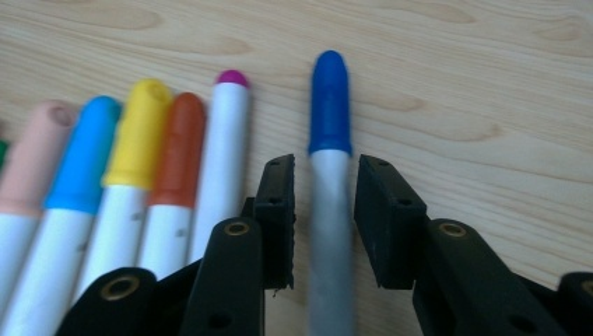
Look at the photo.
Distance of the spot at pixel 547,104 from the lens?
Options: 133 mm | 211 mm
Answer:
133 mm
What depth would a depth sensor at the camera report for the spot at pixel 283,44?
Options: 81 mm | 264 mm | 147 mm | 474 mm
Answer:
147 mm
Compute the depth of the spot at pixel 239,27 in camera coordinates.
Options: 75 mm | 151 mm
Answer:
151 mm
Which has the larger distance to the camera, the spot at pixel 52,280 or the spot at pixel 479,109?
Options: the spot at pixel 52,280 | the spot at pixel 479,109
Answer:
the spot at pixel 479,109
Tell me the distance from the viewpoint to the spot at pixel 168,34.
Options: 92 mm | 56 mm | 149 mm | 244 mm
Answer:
149 mm
